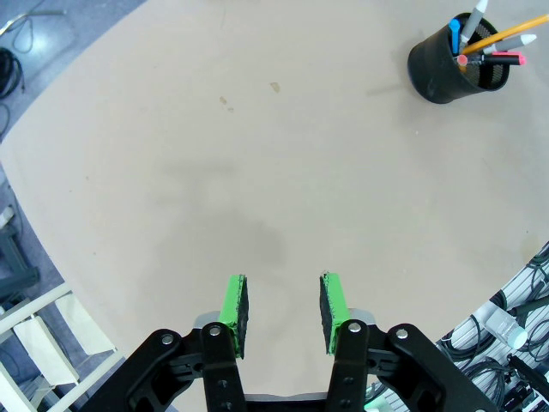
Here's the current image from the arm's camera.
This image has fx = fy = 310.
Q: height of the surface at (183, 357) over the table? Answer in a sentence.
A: Its height is 0.246 m.
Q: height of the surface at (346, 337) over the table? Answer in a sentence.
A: Its height is 0.244 m.
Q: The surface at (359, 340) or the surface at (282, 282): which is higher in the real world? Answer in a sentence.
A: It's the surface at (359, 340).
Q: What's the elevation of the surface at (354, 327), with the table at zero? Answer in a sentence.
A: Its height is 0.239 m.
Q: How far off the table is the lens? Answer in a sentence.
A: It's 0.338 m up.
